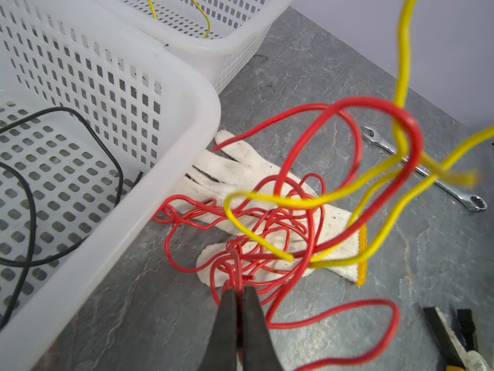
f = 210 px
Q: A point further along the ray from the small wrench near <475, 204> past the white glove near <223, 176> lies on which side of the white glove near <223, 176>, left or right?
(1) right
(2) left
A: 2
Q: If columns are counted from the image's right edge, is the white glove near <223, 176>'s column number minus the small wrench near <475, 204>'s negative or positive?
(1) negative
(2) positive
A: 2
Q: To group a napkin with the basket near <22, 57>, which side of the photo, right or left, should it be placed on?
(1) left
(2) right
A: 1
